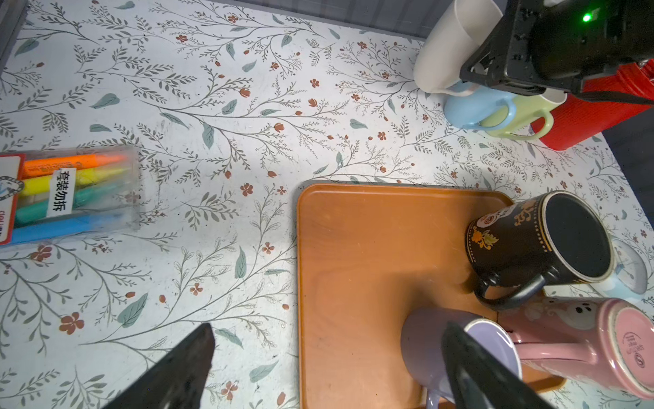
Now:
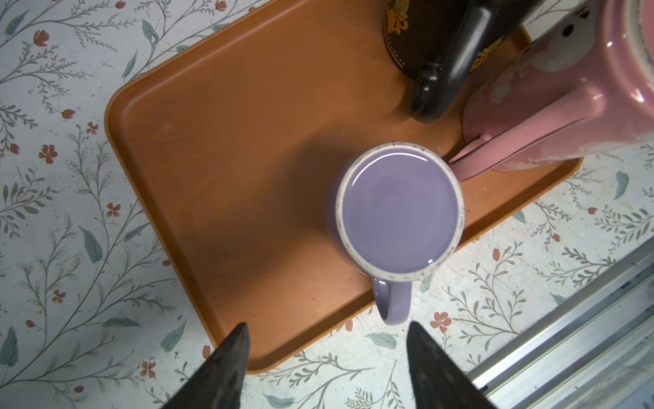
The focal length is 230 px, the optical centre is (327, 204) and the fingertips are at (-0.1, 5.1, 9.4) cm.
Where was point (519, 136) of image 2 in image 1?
[546, 350]
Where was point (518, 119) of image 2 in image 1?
[544, 338]
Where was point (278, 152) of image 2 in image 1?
[387, 271]
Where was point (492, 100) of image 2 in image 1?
[526, 315]
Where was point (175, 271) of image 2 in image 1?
[298, 318]
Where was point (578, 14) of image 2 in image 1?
[583, 305]
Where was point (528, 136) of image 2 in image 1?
[551, 353]
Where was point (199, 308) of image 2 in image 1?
[301, 359]
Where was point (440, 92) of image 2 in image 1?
[507, 300]
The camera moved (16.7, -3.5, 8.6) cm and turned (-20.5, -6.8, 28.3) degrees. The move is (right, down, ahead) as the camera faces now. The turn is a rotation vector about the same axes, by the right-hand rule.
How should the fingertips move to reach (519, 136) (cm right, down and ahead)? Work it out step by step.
In image 1: (546, 350)
Lens distortion: small
Corrected for the turn = (546, 350) rotated by (20.5, 6.8, -28.3) degrees = (613, 139)
Shift in x = 613 - 519 = 94 px
Pixels from centre = 613 - 327 = 286 px
Depth = (focal length * move right - pixels from centre * move ahead) / shift = (230 * 16.7 - 286 * 8.6) / 94 = (3841 - 2459.6) / 94 = 1381.4 / 94 = 14.7 cm
Right of the camera: about 12.4 cm
Down from the camera: about -4.1 cm
Offset = (right, down, depth) - fingertips = (12.4, -4.1, 14.7) - (-0.1, 5.1, 9.4) = (12.5, -9.2, 5.3) cm
Between the fingers? no
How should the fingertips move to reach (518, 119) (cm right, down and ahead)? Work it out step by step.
In image 1: (544, 338)
Lens distortion: small
Corrected for the turn = (544, 338) rotated by (20.5, 6.8, -28.3) degrees = (609, 129)
Shift in x = 609 - 518 = 91 px
Pixels from centre = 609 - 327 = 282 px
Depth = (focal length * move right - pixels from centre * move ahead) / shift = (230 * 16.7 - 282 * 8.6) / 91 = (3841 - 2425.2) / 91 = 1415.8 / 91 = 15.6 cm
Right of the camera: about 13.0 cm
Down from the camera: about -5.4 cm
Offset = (right, down, depth) - fingertips = (13.0, -5.4, 15.6) - (-0.1, 5.1, 9.4) = (13.1, -10.5, 6.2) cm
Between the fingers? no
